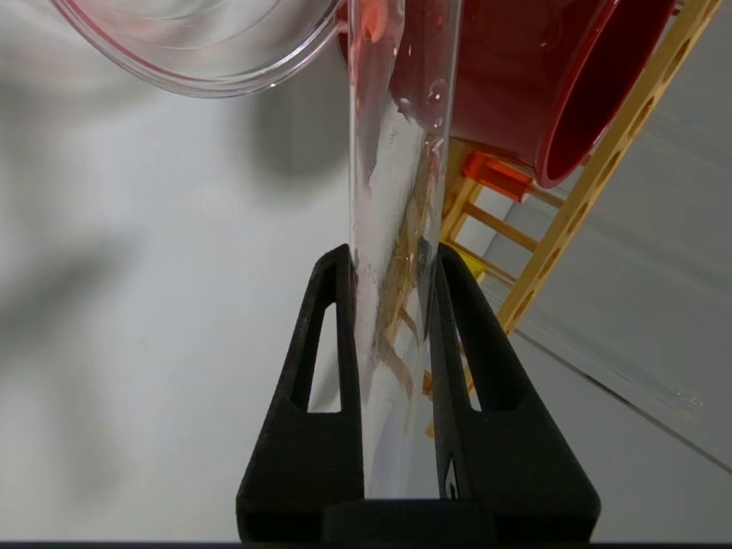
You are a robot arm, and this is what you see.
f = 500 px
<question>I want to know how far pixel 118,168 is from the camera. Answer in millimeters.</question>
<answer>About 143 mm from the camera.</answer>
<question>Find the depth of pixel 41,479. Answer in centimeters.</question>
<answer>Roughly 18.5 cm.</answer>
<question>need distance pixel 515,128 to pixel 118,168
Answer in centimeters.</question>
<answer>Estimated: 11.7 cm.</answer>
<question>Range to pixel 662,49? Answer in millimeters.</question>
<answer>242 mm from the camera.</answer>
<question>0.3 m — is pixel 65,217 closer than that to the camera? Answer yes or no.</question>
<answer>yes</answer>
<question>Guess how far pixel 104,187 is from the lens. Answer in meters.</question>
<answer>Depth: 0.142 m.</answer>
